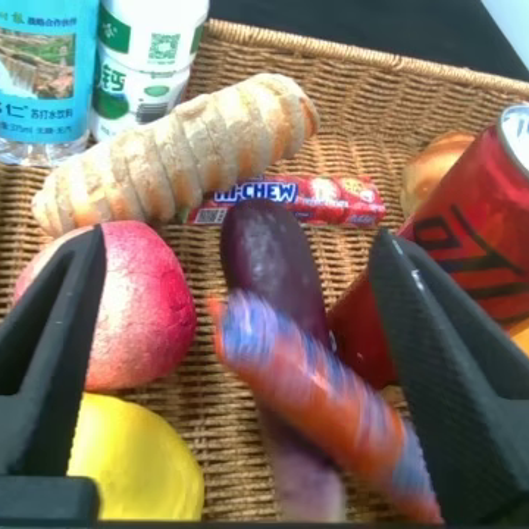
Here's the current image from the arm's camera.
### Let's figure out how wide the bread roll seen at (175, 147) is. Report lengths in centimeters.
Approx. 4.2 cm

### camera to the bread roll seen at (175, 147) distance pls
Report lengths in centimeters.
Approx. 21.4 cm

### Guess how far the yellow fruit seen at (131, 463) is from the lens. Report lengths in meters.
Approx. 0.156 m

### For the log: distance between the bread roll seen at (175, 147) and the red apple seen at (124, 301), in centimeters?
Approx. 7.9 cm

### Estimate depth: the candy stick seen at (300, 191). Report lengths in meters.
Approx. 0.282 m

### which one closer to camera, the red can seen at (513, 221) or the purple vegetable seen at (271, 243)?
The red can

